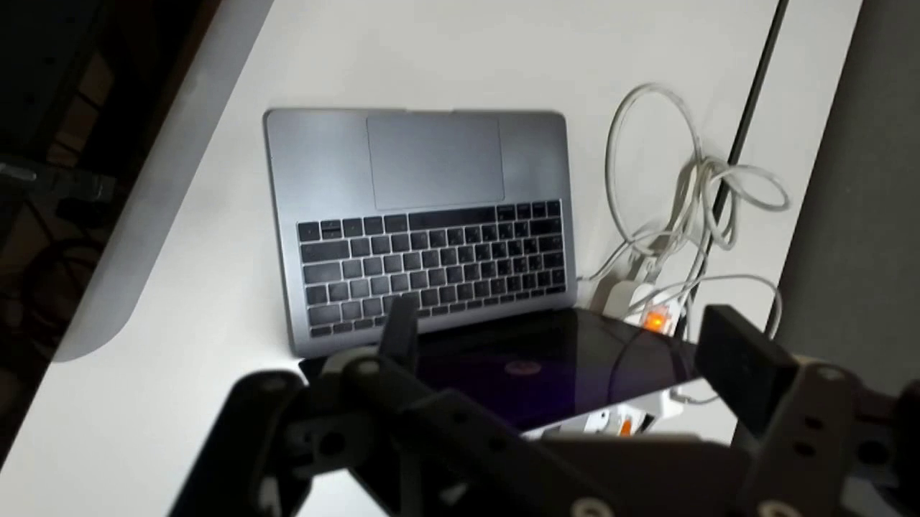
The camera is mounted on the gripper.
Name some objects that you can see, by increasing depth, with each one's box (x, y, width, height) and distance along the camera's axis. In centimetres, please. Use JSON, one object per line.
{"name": "silver laptop", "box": [265, 109, 311, 248], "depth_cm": 51.9}
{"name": "white power strip", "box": [603, 281, 78, 54], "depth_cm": 58.7}
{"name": "white cable", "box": [579, 83, 212, 255], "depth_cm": 65.7}

